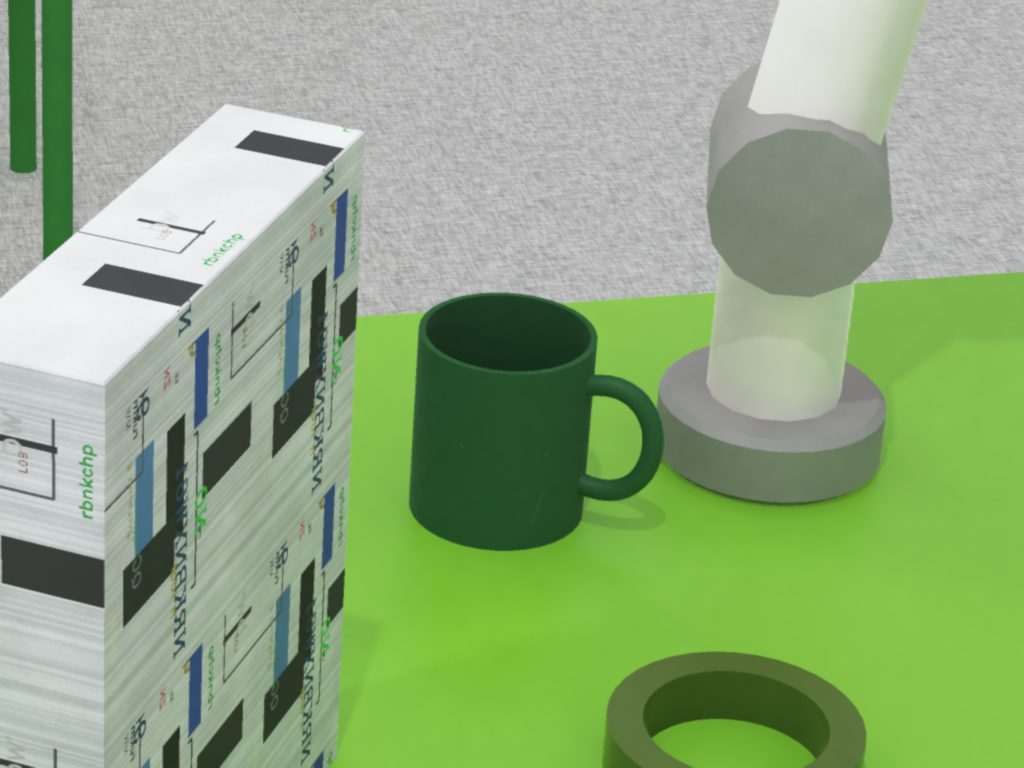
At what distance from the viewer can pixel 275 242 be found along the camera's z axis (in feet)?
3.491

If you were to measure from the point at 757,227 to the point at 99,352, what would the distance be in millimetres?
503

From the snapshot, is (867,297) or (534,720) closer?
(534,720)

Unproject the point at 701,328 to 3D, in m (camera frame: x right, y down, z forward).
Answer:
(0.099, -0.029, 1.621)

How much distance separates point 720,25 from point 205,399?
9.257 feet

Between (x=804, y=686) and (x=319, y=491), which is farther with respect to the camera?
(x=804, y=686)

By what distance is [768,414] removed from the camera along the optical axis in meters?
1.462

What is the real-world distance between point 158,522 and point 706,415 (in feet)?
1.626

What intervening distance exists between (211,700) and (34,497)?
6.02 inches

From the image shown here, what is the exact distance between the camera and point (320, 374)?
3.736ft

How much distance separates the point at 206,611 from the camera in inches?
42.34

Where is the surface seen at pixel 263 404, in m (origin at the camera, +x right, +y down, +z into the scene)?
(-0.087, 0.007, 1.087)

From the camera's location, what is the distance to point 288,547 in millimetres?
1145

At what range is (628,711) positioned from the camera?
1259 millimetres

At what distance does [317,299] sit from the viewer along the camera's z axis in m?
1.118

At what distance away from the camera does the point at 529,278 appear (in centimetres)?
313.9

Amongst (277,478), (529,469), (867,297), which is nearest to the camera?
(277,478)
